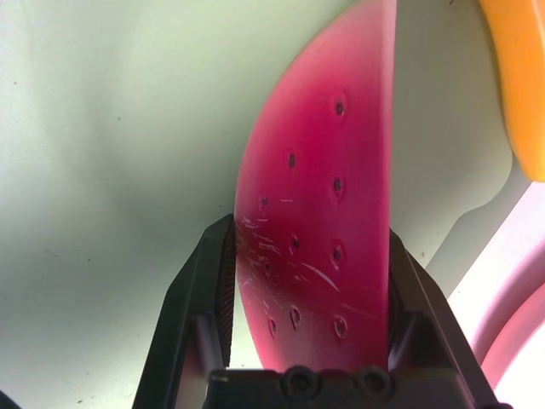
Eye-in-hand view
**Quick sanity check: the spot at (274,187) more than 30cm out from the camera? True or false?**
false

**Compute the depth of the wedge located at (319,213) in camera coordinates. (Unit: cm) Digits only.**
9

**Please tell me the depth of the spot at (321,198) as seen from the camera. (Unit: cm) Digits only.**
9

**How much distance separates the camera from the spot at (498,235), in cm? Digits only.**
15

